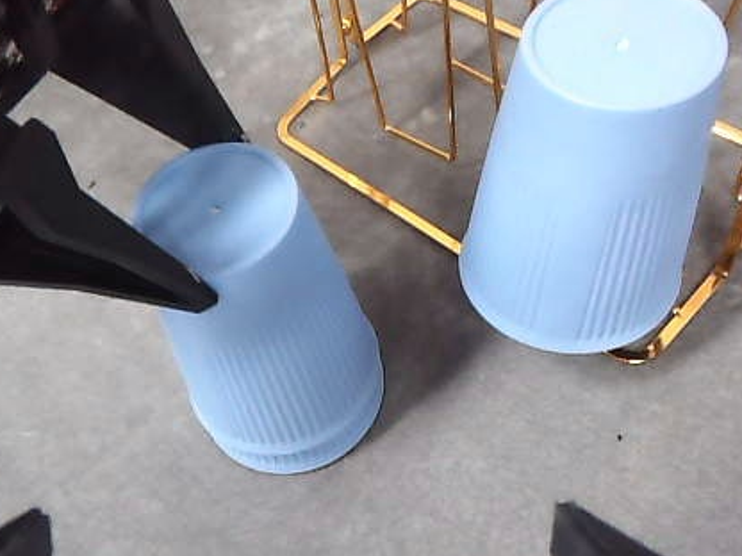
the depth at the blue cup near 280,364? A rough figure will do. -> 0.28 metres
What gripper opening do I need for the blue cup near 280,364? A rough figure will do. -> 0.07 metres
